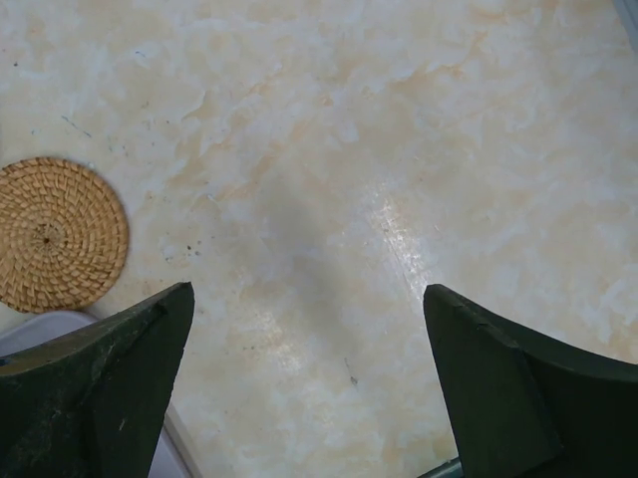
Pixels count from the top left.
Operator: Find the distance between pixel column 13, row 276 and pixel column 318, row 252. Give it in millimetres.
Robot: 208 mm
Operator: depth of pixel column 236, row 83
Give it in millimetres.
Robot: 266 mm
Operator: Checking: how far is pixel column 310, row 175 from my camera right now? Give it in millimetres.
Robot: 269 mm
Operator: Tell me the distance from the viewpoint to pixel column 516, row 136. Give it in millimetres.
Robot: 271 mm
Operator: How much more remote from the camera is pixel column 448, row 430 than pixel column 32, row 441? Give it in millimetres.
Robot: 211 mm
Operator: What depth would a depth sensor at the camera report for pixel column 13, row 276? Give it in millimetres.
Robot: 262 mm
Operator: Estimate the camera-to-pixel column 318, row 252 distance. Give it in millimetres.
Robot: 271 mm
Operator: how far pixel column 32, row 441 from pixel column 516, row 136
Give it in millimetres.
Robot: 298 mm
